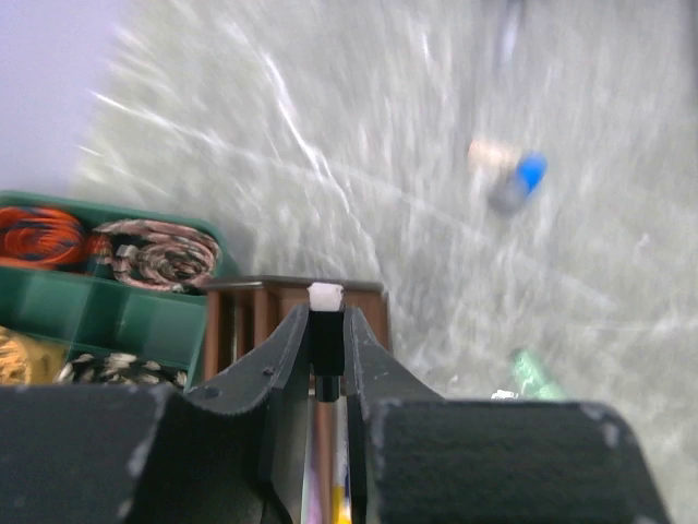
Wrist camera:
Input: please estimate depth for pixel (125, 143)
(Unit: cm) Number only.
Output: 48
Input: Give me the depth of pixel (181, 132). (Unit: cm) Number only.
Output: 48
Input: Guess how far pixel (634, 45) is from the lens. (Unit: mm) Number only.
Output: 497
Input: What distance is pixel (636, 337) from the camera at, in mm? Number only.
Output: 415
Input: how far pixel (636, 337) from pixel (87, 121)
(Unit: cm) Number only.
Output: 63
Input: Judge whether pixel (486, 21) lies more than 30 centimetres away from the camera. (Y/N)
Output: Y
